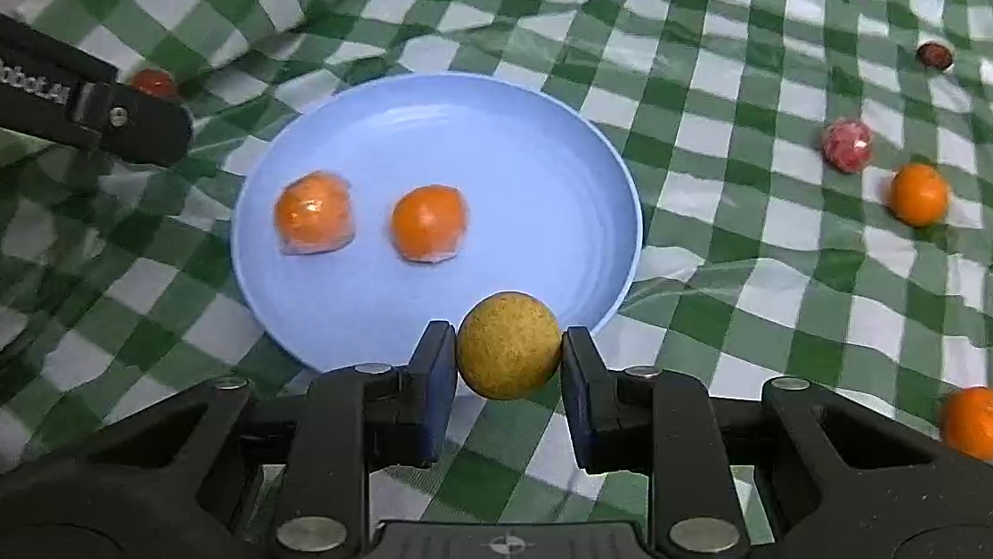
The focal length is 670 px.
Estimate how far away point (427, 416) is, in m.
0.096
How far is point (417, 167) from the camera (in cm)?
36.3
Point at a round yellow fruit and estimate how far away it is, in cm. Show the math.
Location: (509, 346)
Opposite edges: (509, 291), (509, 399)
Size in the image = 399 - 291 = 108 px
Actual size: about 2.3 cm
Distance = focal length * actual size / size in the image = 670 * 2.3 / 108 = 14.3 cm
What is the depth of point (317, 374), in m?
0.279
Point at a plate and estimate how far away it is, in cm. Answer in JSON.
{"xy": [516, 140], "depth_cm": 37.6}
